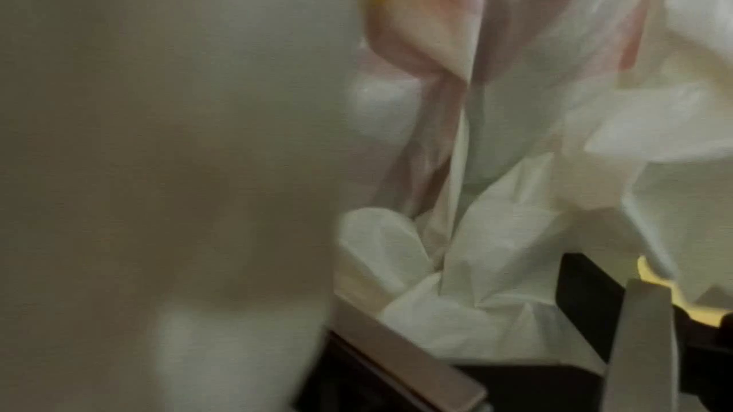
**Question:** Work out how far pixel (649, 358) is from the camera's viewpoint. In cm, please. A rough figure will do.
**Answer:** 8

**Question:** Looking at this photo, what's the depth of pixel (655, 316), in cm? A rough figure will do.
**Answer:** 9

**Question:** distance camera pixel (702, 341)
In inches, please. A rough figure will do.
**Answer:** 4

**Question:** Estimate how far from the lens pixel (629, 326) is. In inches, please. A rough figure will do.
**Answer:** 4

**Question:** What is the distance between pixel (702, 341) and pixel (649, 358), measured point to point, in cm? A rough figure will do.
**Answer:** 3

